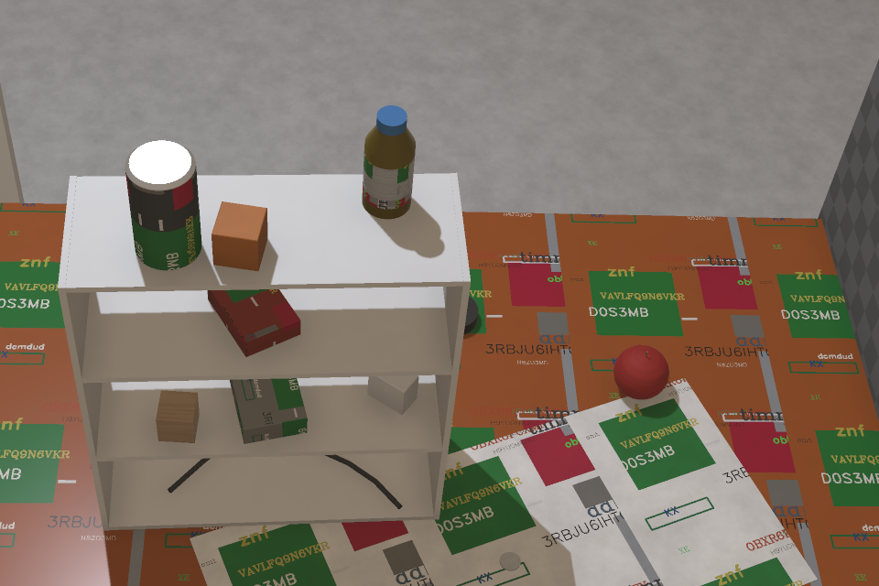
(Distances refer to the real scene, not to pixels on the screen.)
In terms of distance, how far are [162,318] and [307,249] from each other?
21.7 centimetres

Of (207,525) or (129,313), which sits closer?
(129,313)

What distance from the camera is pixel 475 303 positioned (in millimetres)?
2045

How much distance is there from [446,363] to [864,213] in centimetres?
74.3

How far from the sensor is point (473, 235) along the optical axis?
7.062ft

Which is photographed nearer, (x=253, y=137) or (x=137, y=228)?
(x=137, y=228)

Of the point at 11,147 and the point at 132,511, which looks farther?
the point at 11,147

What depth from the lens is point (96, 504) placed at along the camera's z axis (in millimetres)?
1818

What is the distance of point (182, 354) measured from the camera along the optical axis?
1598 millimetres

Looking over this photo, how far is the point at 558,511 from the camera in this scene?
1859 millimetres

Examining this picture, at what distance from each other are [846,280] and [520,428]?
53.9 centimetres

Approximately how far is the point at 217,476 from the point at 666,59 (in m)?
2.08

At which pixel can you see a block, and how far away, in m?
(178,417), 1.673 m

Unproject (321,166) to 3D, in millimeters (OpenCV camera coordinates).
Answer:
(-257, -278, 3272)

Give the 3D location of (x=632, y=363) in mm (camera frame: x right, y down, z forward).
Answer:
(250, 91, 1940)

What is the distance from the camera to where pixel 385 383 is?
5.657 feet

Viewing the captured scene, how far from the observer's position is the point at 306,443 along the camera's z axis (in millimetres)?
1712

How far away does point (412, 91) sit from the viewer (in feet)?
11.32
